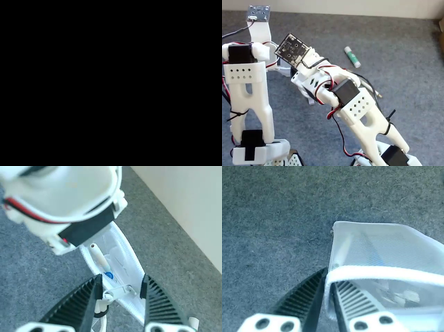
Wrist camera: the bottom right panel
I'm checking: the spot at (x=232, y=256) further than 0.6 metres from the camera?
A. Yes
B. No
B. No
I'm checking: the spot at (x=276, y=181) further than 0.4 metres from the camera?
A. No
B. Yes
A. No
I'm checking: the spot at (x=246, y=217) further than 0.4 metres from the camera?
A. No
B. Yes
A. No
I'm checking: the spot at (x=265, y=249) further than 0.16 metres from the camera?
A. Yes
B. No
A. Yes
